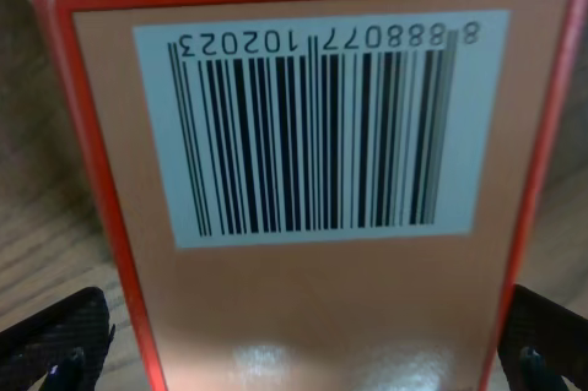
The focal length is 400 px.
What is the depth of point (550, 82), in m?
0.06
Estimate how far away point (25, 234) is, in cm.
10.1
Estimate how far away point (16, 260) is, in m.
0.10
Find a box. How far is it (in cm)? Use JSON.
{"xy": [314, 106], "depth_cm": 6.3}
